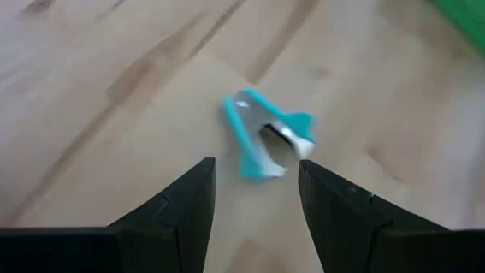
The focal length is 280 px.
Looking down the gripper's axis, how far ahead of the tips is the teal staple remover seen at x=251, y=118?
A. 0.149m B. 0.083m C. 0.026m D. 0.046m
B.
